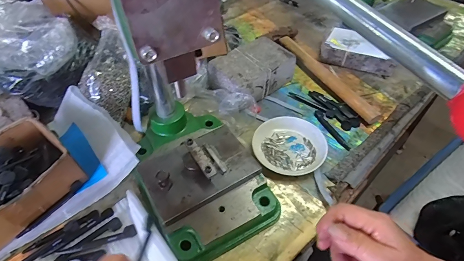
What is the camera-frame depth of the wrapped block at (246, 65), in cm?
58.1
